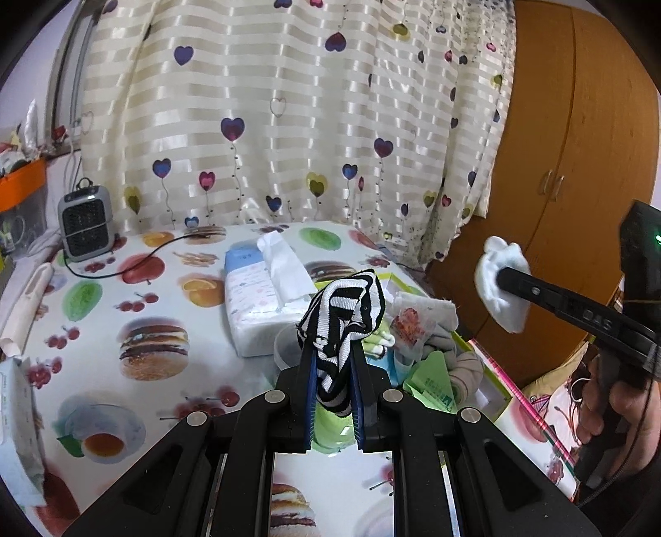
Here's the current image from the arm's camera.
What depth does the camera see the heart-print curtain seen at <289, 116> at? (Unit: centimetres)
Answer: 53.1 centimeters
